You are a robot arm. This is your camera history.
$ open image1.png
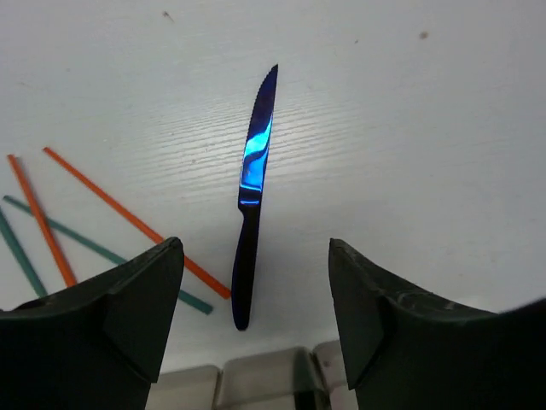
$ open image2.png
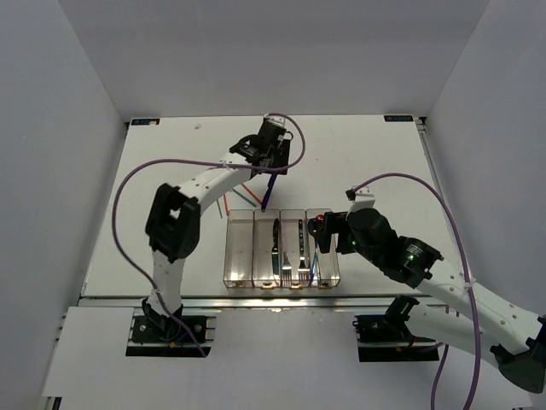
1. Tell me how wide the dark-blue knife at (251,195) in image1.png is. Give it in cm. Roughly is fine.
Approx. 2 centimetres
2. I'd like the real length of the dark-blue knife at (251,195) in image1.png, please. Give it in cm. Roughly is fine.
Approx. 20 centimetres
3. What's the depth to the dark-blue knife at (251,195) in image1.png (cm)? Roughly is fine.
Approx. 27 centimetres
